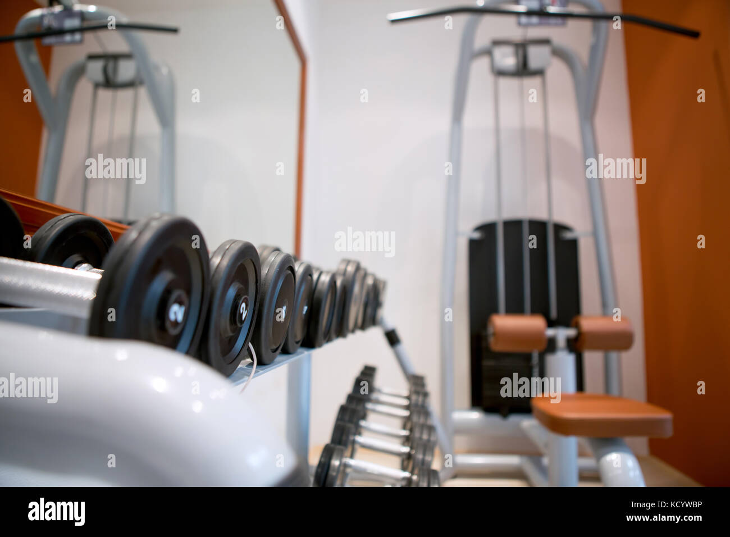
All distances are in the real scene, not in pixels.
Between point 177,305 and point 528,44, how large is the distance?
91.8 inches

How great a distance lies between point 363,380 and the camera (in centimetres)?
138

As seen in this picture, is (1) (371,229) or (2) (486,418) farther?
(1) (371,229)

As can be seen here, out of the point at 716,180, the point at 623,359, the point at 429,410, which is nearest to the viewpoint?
the point at 429,410

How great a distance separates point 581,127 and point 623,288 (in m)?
1.05

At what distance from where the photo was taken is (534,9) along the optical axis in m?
1.75

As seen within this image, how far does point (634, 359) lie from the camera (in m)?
2.41

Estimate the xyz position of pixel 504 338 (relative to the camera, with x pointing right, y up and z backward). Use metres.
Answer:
(0.57, -0.29, -1.62)

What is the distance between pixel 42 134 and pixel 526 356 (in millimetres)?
2081

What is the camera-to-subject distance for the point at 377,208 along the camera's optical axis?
2.61 metres

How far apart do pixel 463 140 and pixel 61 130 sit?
2303 mm

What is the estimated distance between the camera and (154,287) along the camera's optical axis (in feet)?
1.16

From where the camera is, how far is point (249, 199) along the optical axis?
159cm

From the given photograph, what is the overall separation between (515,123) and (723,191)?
1.17 meters

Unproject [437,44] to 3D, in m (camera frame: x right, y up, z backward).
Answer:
(0.49, 1.52, -2.70)

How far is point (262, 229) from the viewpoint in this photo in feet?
5.50

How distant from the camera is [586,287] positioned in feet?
8.06

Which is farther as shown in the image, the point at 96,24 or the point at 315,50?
the point at 315,50

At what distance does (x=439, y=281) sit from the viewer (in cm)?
251

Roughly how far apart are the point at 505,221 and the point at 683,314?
1005 millimetres

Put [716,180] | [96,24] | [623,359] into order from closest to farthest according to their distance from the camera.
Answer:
[96,24] → [716,180] → [623,359]

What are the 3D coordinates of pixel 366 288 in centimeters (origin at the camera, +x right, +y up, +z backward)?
(0, -6, -129)

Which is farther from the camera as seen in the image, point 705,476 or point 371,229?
point 371,229
